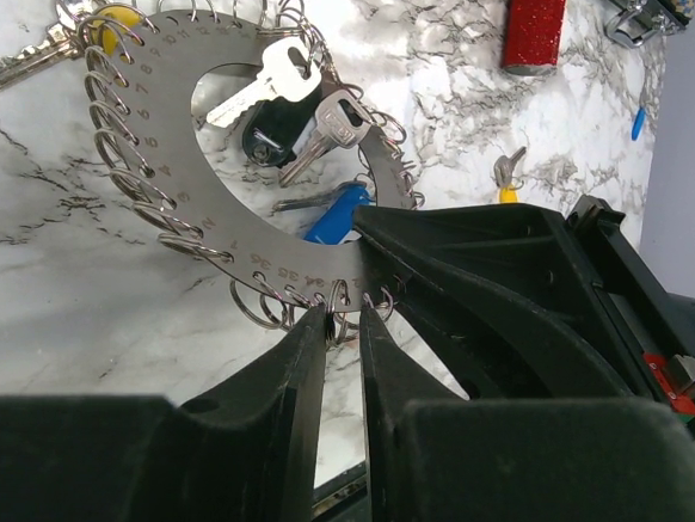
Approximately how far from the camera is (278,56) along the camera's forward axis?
0.197 metres

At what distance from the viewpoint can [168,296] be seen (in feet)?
0.688

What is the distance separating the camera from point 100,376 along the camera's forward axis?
0.195m

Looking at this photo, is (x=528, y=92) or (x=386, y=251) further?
(x=528, y=92)

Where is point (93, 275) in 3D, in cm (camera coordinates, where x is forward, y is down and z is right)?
(18.7, 0.6, -10.0)

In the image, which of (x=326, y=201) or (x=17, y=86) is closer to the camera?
(x=17, y=86)

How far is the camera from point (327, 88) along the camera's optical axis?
0.707ft

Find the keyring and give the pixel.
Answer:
(174, 147)

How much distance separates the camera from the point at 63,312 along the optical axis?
182 millimetres

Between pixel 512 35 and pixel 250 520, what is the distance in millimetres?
375

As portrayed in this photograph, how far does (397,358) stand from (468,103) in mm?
287

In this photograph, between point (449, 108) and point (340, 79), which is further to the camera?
point (449, 108)

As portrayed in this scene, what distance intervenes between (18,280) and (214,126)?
9.8 cm

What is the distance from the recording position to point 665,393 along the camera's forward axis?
0.401ft

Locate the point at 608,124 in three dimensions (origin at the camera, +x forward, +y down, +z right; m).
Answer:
(0.545, -0.163, 0.312)

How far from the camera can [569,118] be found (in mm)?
465

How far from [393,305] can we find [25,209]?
13.9 centimetres

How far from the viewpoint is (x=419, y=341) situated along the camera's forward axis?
34.8 cm
